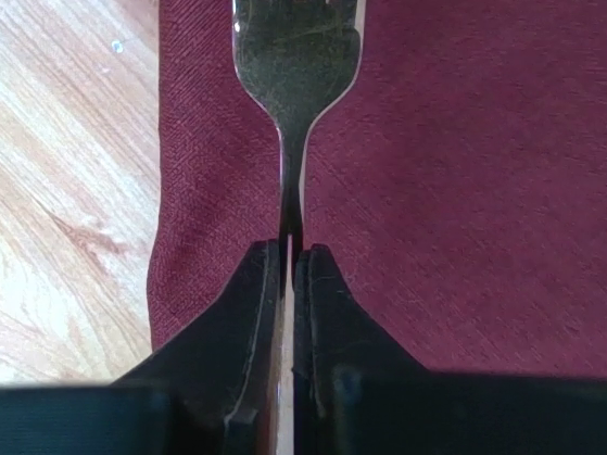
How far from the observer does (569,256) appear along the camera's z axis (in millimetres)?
204

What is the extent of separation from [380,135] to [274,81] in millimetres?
63

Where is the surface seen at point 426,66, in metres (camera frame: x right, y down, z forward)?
(0.032, -0.042, 0.180)

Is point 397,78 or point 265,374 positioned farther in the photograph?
point 397,78

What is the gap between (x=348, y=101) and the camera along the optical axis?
0.185 meters

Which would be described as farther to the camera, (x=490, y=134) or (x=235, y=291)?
(x=490, y=134)

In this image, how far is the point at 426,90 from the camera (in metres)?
0.183

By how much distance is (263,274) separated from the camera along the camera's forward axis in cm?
12.1

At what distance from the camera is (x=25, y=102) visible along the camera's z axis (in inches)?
7.48

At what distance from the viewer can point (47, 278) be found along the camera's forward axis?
0.215 metres

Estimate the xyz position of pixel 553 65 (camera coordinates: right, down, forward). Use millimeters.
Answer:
(64, -42, 179)

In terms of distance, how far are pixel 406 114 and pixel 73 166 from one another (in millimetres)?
95

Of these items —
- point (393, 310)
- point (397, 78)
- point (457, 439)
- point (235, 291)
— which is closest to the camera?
point (457, 439)

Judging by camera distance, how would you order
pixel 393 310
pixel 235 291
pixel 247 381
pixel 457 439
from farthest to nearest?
1. pixel 393 310
2. pixel 235 291
3. pixel 247 381
4. pixel 457 439

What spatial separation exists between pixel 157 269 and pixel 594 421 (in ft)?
0.582

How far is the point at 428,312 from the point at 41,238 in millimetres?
118

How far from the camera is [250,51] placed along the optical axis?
0.131m

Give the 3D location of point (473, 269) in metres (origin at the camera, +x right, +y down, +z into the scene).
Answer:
(0.050, 0.012, 0.207)

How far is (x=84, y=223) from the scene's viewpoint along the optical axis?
0.206 metres

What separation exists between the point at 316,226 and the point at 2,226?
0.094 metres

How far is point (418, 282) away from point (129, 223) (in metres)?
0.087

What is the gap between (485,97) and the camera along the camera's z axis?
183 millimetres

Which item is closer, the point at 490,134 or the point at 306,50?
the point at 306,50
